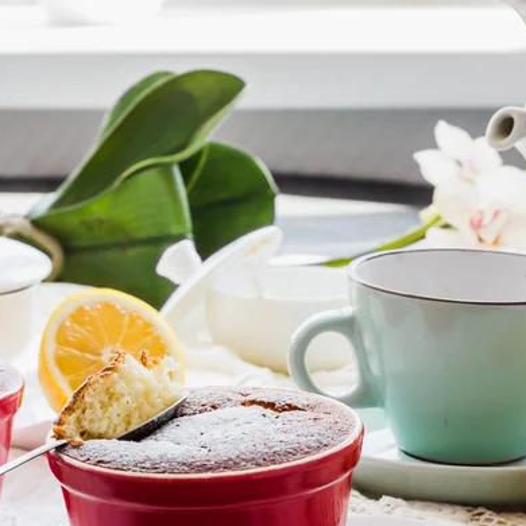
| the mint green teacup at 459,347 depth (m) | 0.705 |
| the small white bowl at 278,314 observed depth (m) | 0.905 |
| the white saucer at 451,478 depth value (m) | 0.706 |
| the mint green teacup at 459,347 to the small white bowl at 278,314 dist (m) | 0.215 |
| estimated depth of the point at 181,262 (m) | 0.922 |
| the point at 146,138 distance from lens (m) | 1.019 |
